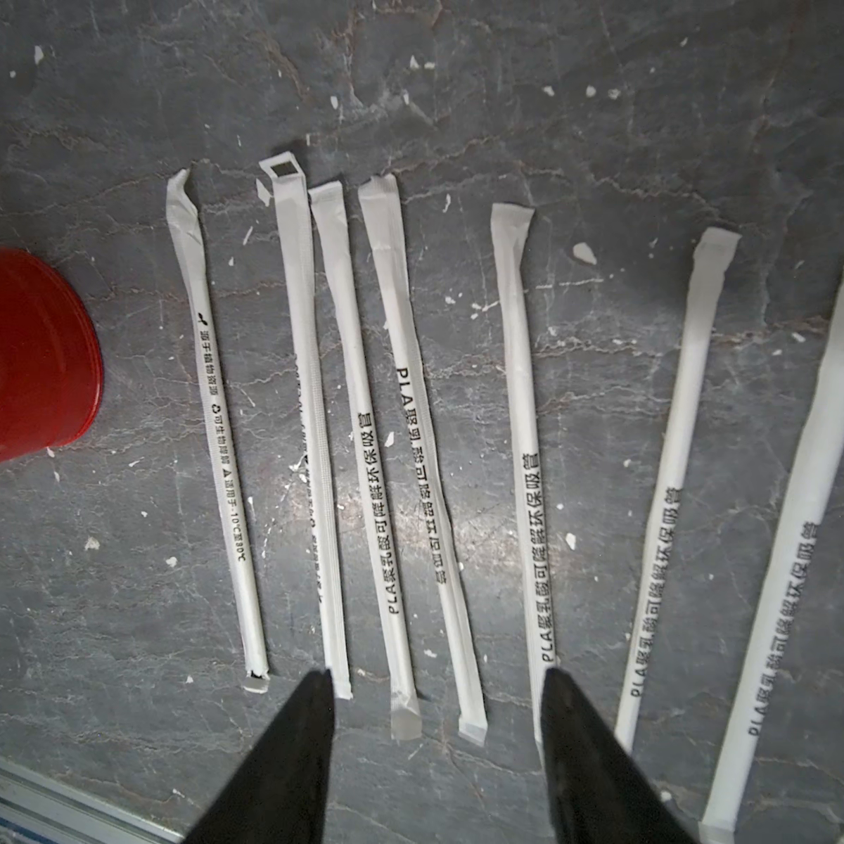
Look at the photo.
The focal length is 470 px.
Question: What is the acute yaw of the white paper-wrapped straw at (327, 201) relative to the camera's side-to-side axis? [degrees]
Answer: 82

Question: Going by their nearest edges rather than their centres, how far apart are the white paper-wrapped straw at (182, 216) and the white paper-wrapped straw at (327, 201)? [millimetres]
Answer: 53

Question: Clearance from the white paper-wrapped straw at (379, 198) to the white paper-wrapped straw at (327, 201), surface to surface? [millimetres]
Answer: 9

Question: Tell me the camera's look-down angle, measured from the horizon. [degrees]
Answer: 67

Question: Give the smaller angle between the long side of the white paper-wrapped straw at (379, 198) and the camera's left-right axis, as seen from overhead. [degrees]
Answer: 79

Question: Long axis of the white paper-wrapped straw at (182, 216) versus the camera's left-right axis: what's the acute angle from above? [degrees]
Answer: 87

